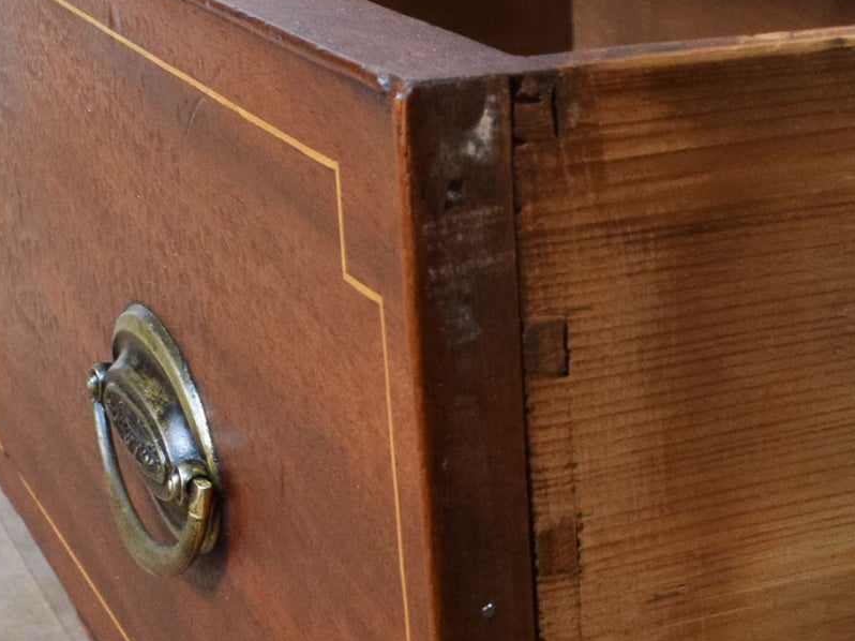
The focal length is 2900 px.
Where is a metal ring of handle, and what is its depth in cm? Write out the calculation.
Position in the image: (156, 443)
Endpoints: (132, 303), (178, 572)
Size in pixels = √((178 - 132)² + (572 - 303)²) = 273 px
Actual size ≈ 6.2 cm
Depth = focal length × actual size / size in pixels = 2900 × 6.2 / 273 = 65.9 cm
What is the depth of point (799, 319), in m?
0.53
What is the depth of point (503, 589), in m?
0.53
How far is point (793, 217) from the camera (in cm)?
52.5
